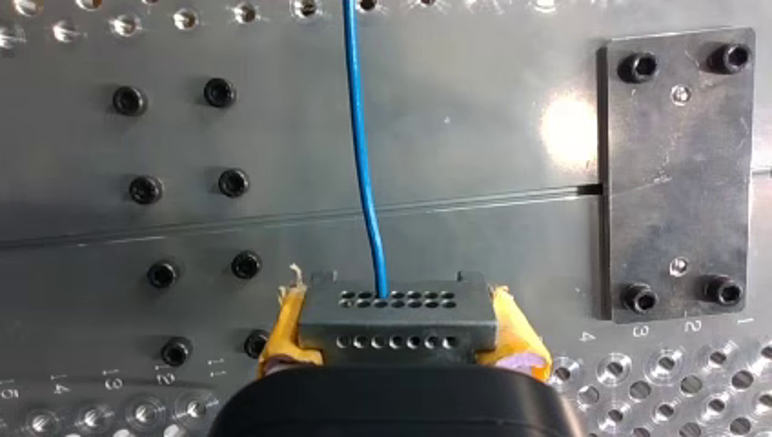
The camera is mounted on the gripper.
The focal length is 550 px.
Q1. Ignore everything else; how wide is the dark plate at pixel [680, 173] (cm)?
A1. About 5.1 cm, judging by the image.

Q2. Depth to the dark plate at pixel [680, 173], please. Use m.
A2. Maybe 0.191 m.

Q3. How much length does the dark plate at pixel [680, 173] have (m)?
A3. I'd put the dark plate at pixel [680, 173] at 0.099 m.

